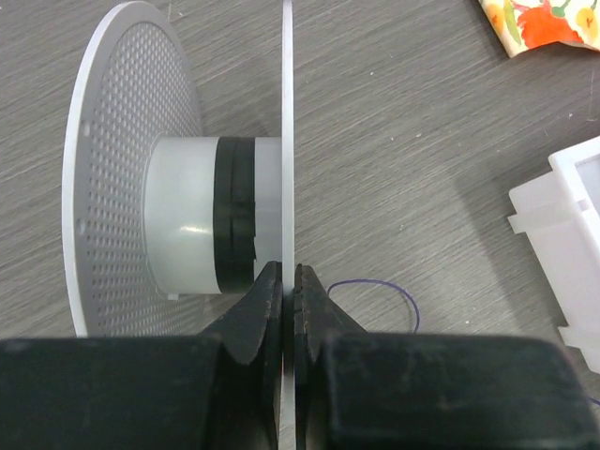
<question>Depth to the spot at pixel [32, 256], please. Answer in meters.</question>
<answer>0.306m</answer>
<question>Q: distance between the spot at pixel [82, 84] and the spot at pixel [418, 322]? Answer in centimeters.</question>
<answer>26.7cm</answer>
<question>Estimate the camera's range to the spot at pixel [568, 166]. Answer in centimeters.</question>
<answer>24.4cm</answer>
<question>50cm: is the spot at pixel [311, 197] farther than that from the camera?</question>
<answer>nope</answer>
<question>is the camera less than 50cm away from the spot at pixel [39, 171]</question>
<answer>yep</answer>
